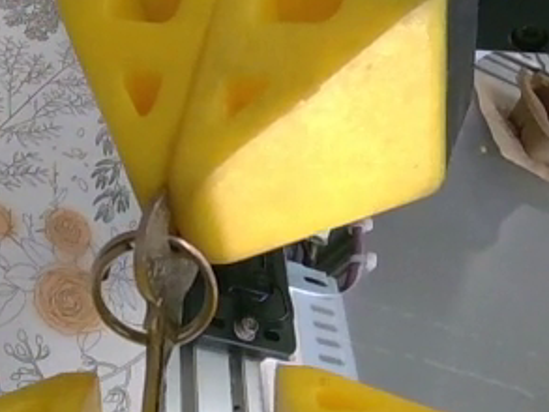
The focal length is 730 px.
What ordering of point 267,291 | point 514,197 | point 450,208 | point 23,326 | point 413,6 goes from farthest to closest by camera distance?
point 514,197 > point 450,208 > point 267,291 > point 23,326 > point 413,6

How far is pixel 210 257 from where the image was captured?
85mm

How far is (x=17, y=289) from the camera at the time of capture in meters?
0.350

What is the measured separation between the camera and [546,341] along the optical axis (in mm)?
581

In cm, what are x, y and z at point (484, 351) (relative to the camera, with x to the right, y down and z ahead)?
(14.0, 9.7, 53.2)

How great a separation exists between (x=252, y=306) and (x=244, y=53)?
346 mm

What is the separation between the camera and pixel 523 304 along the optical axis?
595 millimetres

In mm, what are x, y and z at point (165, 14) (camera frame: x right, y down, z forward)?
(-14, -25, 93)

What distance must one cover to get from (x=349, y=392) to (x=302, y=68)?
0.037m

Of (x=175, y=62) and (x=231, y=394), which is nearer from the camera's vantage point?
(x=175, y=62)

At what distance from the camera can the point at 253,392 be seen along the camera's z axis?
401 mm

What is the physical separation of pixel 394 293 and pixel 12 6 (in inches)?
12.65

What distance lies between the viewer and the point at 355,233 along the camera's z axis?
1.691ft

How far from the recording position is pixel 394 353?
0.483m

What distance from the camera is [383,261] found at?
527mm

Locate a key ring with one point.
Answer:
[107, 291]

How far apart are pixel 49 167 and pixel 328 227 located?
0.340 meters

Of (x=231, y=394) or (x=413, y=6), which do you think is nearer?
(x=413, y=6)
